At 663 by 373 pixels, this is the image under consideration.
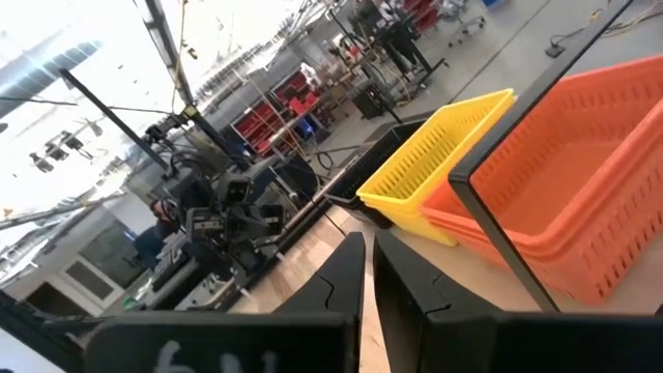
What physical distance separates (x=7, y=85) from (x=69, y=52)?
580mm

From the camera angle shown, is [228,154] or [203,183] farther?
[228,154]

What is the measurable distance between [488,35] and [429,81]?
3.310ft

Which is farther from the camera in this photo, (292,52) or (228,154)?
(292,52)

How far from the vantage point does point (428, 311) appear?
6.0 cm

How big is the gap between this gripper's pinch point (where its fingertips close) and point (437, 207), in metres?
0.171

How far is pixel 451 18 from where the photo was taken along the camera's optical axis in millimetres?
5674

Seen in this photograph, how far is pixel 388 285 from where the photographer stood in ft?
0.270

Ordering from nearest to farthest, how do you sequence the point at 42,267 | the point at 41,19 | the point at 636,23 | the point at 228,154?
1. the point at 228,154
2. the point at 636,23
3. the point at 41,19
4. the point at 42,267

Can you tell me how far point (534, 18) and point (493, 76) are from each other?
129.6cm

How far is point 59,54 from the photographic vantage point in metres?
3.128

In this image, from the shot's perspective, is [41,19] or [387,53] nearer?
[41,19]

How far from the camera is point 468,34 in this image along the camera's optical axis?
18.504ft

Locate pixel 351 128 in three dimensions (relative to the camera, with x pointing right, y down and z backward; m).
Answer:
(0.249, -0.964, -5.452)

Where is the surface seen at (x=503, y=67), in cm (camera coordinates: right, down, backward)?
(171.9, -123.8, -342.0)

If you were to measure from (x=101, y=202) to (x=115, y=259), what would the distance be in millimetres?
792

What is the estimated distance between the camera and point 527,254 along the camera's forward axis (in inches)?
6.87

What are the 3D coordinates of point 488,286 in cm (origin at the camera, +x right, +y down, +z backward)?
(11.6, 7.5, -25.5)

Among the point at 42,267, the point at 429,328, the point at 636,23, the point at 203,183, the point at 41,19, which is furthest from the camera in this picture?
the point at 42,267

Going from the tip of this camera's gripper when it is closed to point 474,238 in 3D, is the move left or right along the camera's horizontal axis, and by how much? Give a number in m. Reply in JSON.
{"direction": "right", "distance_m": 0.079}

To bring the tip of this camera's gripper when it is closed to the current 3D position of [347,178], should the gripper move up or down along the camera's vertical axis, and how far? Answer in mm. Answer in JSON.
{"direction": "up", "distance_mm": 33}

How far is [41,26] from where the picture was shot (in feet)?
9.706

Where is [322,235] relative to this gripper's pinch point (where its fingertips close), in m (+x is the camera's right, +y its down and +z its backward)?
(-0.039, 0.079, -0.588)

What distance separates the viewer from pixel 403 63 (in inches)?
201.63

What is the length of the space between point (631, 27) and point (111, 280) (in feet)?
19.693

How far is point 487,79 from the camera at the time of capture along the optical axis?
11.458 feet

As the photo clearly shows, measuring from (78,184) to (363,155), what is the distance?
501.0 cm
